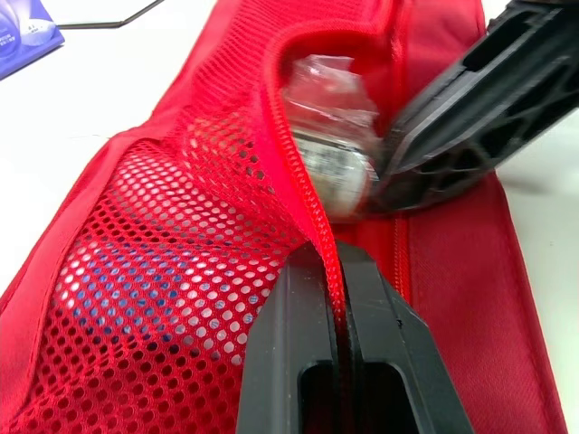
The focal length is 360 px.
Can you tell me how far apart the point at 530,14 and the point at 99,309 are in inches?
5.71

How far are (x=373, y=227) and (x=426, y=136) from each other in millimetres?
32

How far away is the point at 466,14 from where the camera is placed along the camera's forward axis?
0.627 ft

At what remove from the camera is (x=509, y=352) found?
0.086m

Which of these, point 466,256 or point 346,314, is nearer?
point 346,314

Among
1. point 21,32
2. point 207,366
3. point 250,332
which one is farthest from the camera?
point 21,32

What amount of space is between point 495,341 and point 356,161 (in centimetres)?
6.1

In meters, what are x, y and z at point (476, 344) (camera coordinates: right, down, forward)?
(0.046, 0.031, 0.088)

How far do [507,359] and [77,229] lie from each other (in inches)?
5.15

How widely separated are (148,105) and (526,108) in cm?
19.6

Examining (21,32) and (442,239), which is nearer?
(442,239)

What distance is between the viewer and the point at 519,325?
0.296 ft

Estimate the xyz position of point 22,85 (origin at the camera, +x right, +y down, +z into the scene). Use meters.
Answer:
(-0.232, -0.115, 0.294)

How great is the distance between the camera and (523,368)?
0.272ft

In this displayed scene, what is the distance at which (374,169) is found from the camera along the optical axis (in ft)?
0.353

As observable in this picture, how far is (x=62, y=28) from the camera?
0.377 metres

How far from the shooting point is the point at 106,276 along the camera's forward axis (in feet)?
0.328

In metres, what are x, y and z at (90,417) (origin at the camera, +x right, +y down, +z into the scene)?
(-0.046, 0.044, 0.078)

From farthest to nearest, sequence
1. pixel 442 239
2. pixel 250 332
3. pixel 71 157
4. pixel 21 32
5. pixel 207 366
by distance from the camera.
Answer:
pixel 21 32 → pixel 71 157 → pixel 442 239 → pixel 207 366 → pixel 250 332

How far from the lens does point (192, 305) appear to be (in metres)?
0.091

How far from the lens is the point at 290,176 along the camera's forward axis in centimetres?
7.2

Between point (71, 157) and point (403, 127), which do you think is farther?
point (71, 157)
